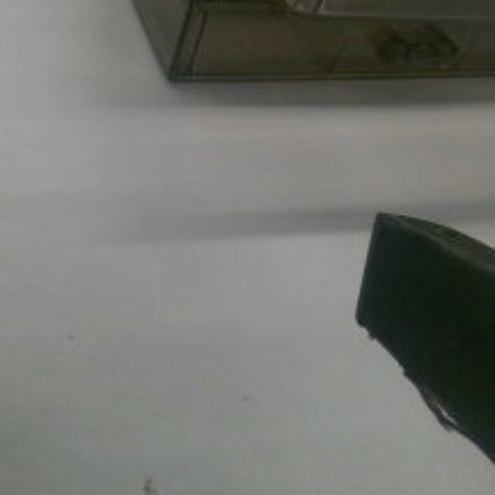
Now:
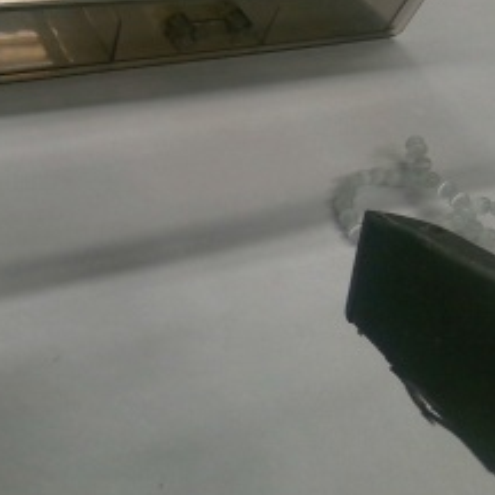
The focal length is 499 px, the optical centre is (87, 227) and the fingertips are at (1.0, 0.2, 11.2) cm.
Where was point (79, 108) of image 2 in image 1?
[304, 107]
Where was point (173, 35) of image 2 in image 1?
[390, 54]
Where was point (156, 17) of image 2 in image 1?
[375, 38]
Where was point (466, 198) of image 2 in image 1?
out of view
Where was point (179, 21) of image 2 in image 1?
[395, 43]
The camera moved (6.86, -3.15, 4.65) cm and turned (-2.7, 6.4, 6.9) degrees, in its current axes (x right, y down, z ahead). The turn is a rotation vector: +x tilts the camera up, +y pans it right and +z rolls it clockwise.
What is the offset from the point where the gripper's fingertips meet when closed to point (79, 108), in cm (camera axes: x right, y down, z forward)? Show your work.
In image 1: (304, 107)
Lens distortion: small
With the camera's turn undone = (304, 107) rotated by (2.7, -6.4, -6.9) degrees = (226, 66)
Parallax in x = 226 − 79 = 147 px
Pixels from centre = 226 − 87 = 139 px
Depth = (focal length × move right − pixels from centre × move ahead) / parallax = (499 × 6.86 − 139 × 4.65) / 147 = (3423.14 − 646.35) / 147 = 2776.79 / 147 = 18.9 cm
Right of the camera = (x − centre x) × depth / focal length = (79 − 87) × 18.9 / 499 = -0.3 cm
Down from the camera = (y − centre y) × depth / focal length = (108 − 227) × 18.9 / 499 = -4.5 cm
Offset = (right, down, depth) − fingertips = (-0.3, -4.5, 18.9) − (1.0, 0.2, 11.2) = (-1.3, -4.7, 7.7) cm
Between the fingers? no
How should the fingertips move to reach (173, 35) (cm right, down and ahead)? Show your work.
In image 1: (390, 54)
Lens distortion: small
With the camera's turn undone = (390, 54) rotated by (2.7, -6.4, -6.9) degrees = (300, 7)
Parallax in x = 300 − 173 = 127 px
Pixels from centre = 300 − 87 = 213 px
Depth = (focal length × move right − pixels from centre × move ahead) / parallax = (499 × 6.86 − 213 × 4.65) / 127 = (3423.14 − 990.45) / 127 = 2432.69 / 127 = 19.2 cm
Right of the camera = (x − centre x) × depth / focal length = (173 − 87) × 19.2 / 499 = 3.3 cm
Down from the camera = (y − centre y) × depth / focal length = (35 − 227) × 19.2 / 499 = -7.4 cm
Offset = (right, down, depth) − fingertips = (3.3, -7.4, 19.2) − (1.0, 0.2, 11.2) = (2.3, -7.6, 8.0) cm
Between the fingers? no
